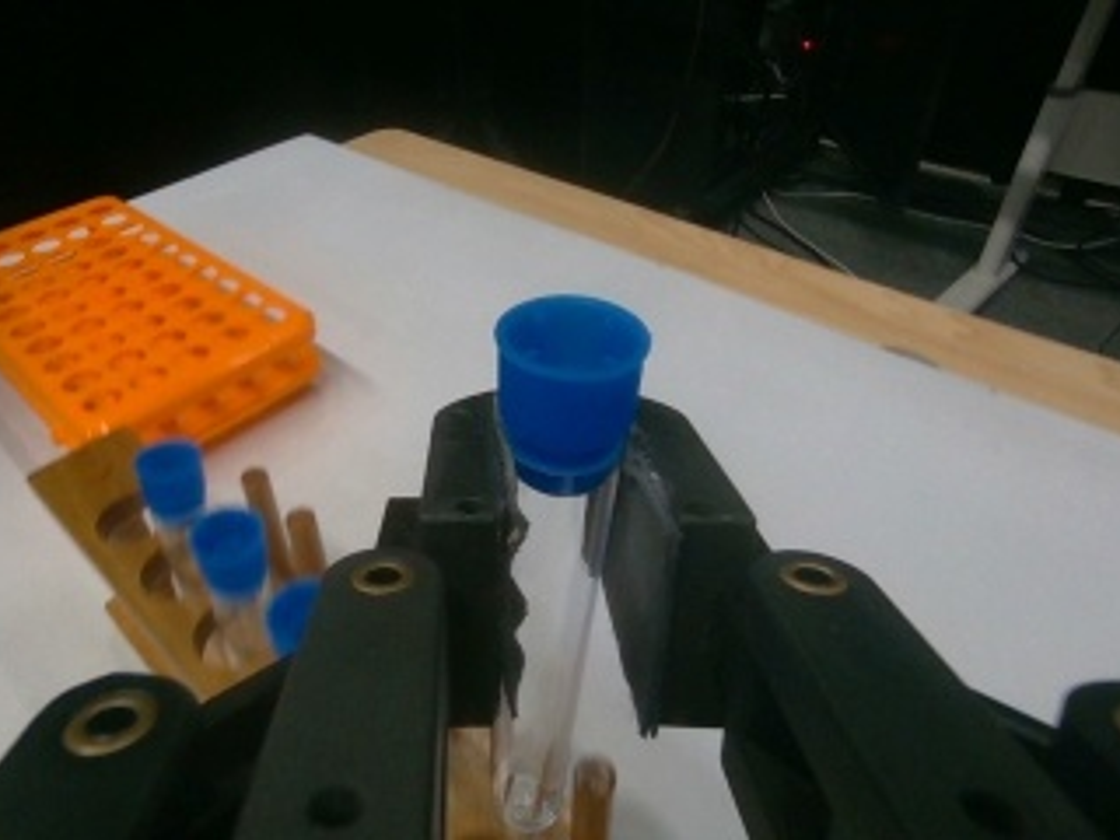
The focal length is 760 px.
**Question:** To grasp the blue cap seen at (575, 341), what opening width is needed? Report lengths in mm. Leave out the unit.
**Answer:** 12

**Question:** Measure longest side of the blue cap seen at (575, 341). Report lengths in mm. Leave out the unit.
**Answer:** 19

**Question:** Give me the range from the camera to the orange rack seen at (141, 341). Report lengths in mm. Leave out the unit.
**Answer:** 376

